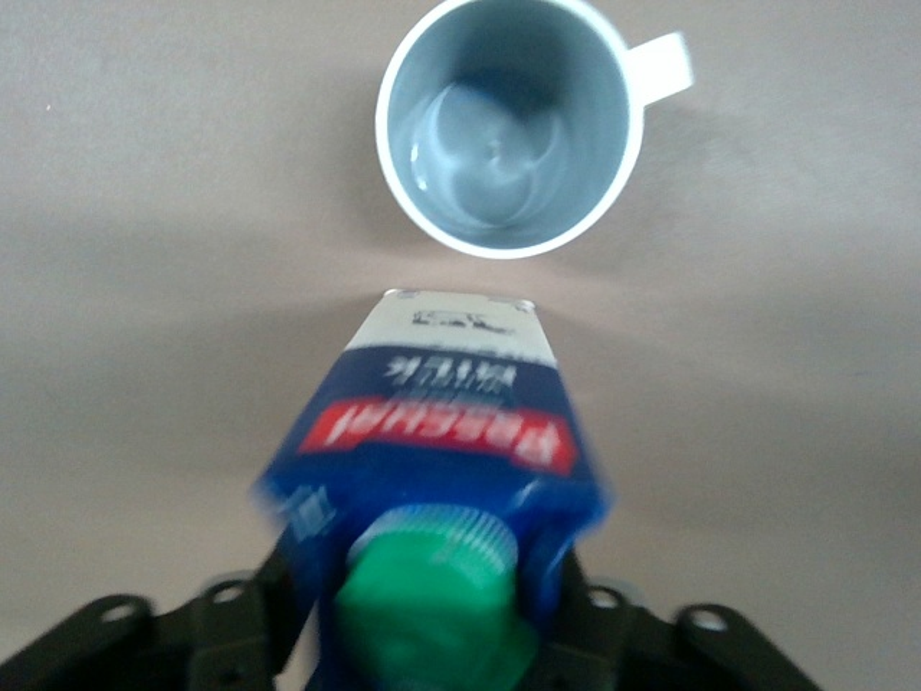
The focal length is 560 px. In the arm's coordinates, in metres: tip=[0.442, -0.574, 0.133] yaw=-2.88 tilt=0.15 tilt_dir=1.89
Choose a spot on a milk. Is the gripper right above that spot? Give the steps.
Milk: at (430, 431)
Spot straight below the gripper: (443, 407)
Error right in the image ≈ 0.004 m
Error up in the image ≈ 0.055 m, after correcting for the viewing angle (in raw pixels, the point is below the landing spot)
Image right, in the arm's axes = (cos(yaw), sin(yaw)) = (cos(-2.88), sin(-2.88)) = (-0.966, -0.259)
Image up, in the arm's axes = (-sin(yaw), cos(yaw)) = (0.259, -0.966)
Move = error right × image right + error up × image up = 0.004 × (-0.966, -0.259) + 0.055 × (0.259, -0.966) = (0.010, -0.054) m
Target = tip + move = (0.442, -0.574) + (0.010, -0.054) = (0.452, -0.628) m
Length of the move = √(0.010² + (-0.054)²) = 0.055 m
Lined up (within 0.02 m)? 0.055 ≥ 0.02, so no
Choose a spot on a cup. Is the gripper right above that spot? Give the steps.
Cup: at (508, 124)
Spot straight below the gripper: (443, 407)
Error right in the image ≈ 0.035 m
Error up in the image ≈ 0.140 m
Image right, in the arm's axes = (cos(yaw), sin(yaw)) = (cos(-2.88), sin(-2.88)) = (-0.966, -0.259)
Image up, in the arm's axes = (-sin(yaw), cos(yaw)) = (0.259, -0.966)
Move = error right × image right + error up × image up = 0.035 × (-0.966, -0.259) + 0.140 × (0.259, -0.966) = (0.002, -0.144) m
Target = tip + move = (0.442, -0.574) + (0.002, -0.144) = (0.444, -0.718) m
Length of the move = √(0.002² + (-0.144)²) = 0.144 m
Lined up (within 0.02 m)? 0.144 ≥ 0.02, so no
